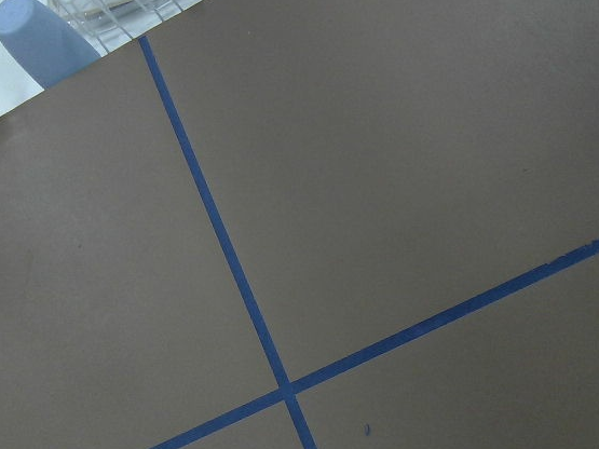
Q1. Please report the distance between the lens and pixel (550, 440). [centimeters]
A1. About 36.7cm.

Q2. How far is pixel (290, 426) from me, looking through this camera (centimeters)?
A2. About 40.8cm.

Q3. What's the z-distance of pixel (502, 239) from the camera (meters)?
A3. About 0.410m.

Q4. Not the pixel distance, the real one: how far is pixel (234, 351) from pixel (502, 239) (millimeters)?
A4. About 243mm.

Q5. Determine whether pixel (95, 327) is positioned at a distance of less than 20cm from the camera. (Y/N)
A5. N.

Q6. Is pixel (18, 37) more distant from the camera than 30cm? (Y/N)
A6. Y.

